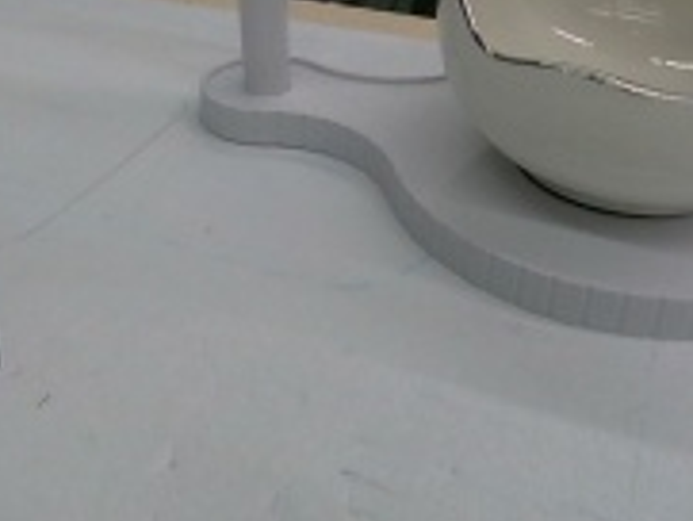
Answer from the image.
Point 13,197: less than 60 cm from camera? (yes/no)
yes
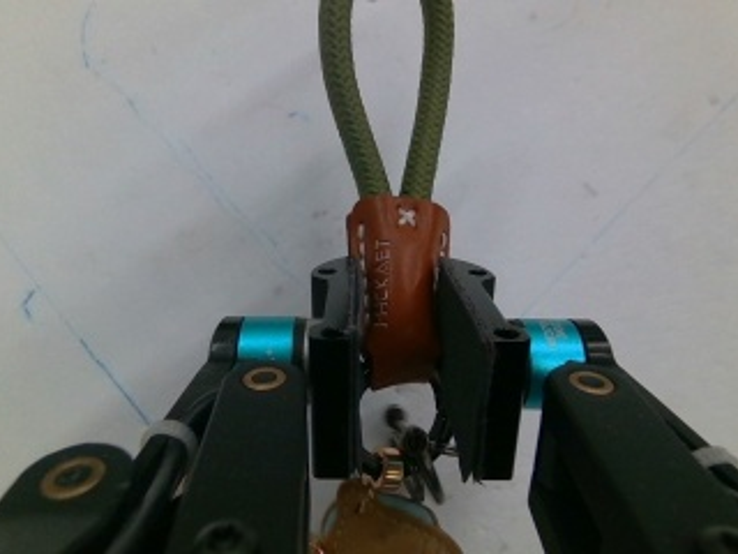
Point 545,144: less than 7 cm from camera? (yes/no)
no
